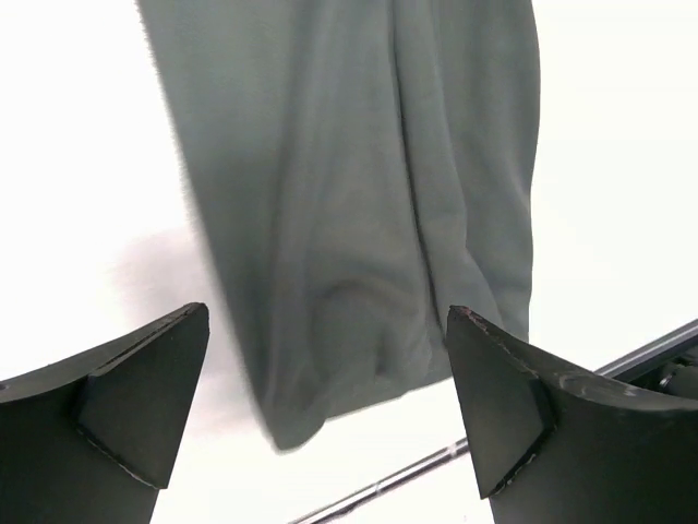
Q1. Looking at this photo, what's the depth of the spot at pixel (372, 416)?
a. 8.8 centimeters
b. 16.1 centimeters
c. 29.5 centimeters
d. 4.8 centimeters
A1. c

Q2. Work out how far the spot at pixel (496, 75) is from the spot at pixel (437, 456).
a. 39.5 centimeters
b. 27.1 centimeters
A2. b

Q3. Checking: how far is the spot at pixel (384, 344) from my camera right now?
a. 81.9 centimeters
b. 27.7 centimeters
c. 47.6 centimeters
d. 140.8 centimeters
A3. b

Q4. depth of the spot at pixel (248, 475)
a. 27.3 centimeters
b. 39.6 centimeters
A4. a

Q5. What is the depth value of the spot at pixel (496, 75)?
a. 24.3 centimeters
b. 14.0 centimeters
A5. a

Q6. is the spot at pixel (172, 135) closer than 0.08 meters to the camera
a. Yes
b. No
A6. b

